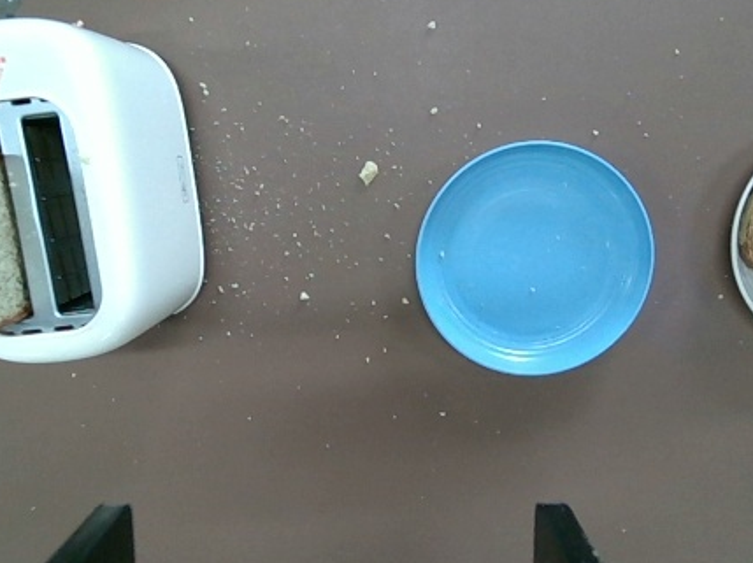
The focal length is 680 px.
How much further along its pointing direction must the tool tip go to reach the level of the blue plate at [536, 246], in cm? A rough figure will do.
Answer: 42 cm
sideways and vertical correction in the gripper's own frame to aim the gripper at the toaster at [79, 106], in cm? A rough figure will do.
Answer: 18 cm left, 14 cm up
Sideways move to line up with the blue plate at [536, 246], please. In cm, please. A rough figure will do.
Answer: 14 cm right
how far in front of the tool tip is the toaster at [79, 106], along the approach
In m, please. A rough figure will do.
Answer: 0.27 m
